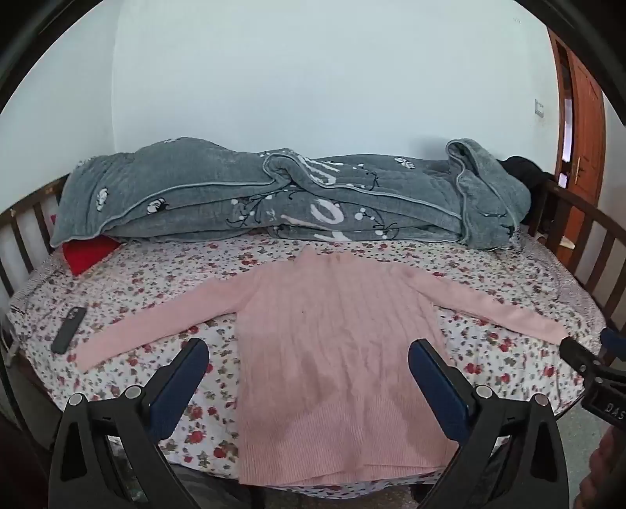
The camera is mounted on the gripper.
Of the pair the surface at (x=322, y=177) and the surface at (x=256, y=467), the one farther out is the surface at (x=322, y=177).
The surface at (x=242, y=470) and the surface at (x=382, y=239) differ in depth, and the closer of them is the surface at (x=242, y=470).
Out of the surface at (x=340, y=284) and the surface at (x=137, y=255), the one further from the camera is the surface at (x=137, y=255).
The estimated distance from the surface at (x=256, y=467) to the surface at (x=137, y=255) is 27.9 inches.
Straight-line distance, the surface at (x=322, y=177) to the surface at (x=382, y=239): 10.6 inches.
